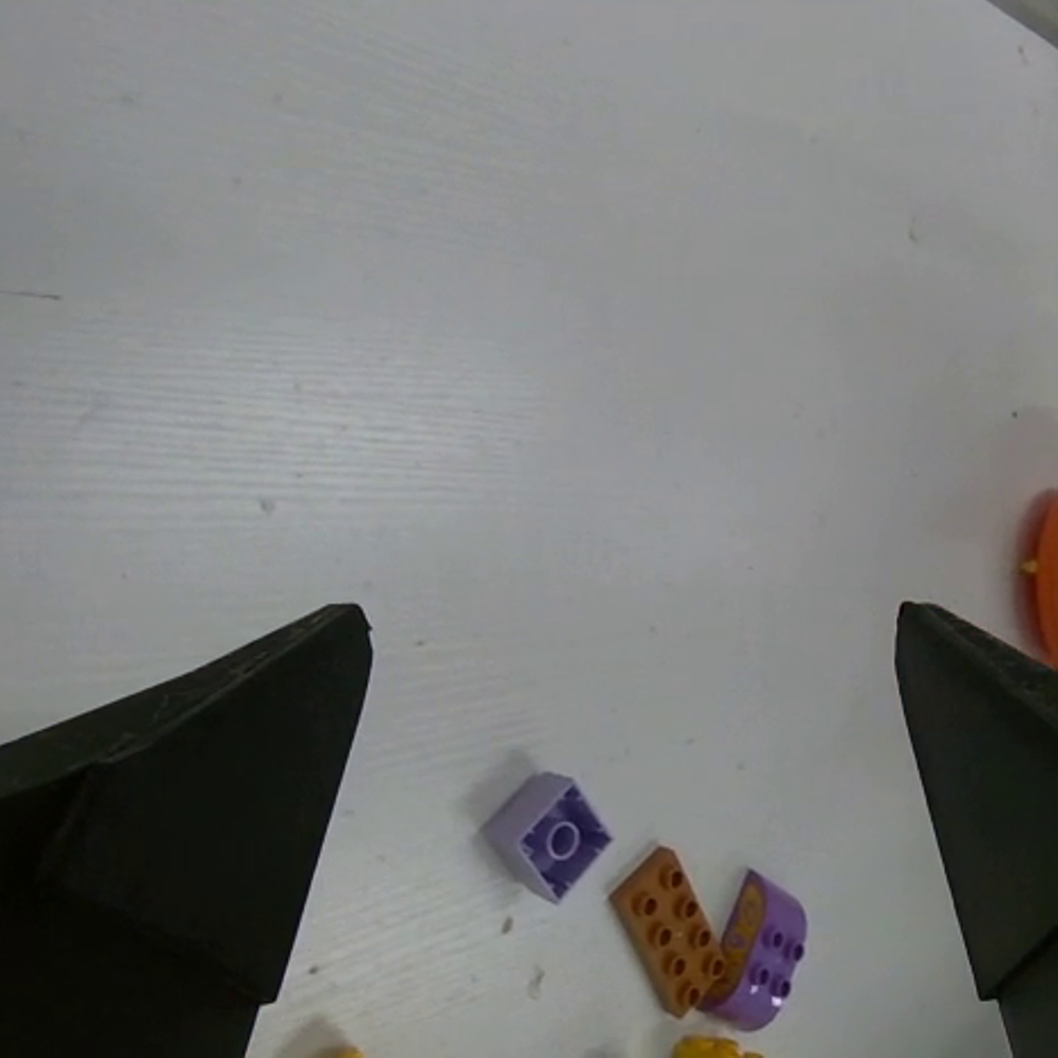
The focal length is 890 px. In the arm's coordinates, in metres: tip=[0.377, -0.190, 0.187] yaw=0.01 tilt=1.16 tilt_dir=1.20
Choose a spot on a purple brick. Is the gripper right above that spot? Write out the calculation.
Purple brick: at (546, 832)
Where the gripper would land: (291, 631)
Gap right in the image ≈ 0.085 m
Gap up in the image ≈ -0.071 m
Image right, in the arm's axes = (cos(yaw), sin(yaw)) = (cos(0.01), sin(0.01)) = (1.000, 0.010)
Image up, in the arm's axes = (-sin(yaw), cos(yaw)) = (-0.010, 1.000)
Move = gap right × image right + gap up × image up = 0.085 × (1.000, 0.010) + (-0.071) × (-0.010, 1.000) = (0.086, -0.070) m
Target = tip + move = (0.377, -0.190) + (0.086, -0.070) = (0.463, -0.260) m
Length of the move = √(0.086² + (-0.070)²) = 0.111 m
Lined up (within 0.02 m)? 0.111 ≥ 0.02, so no
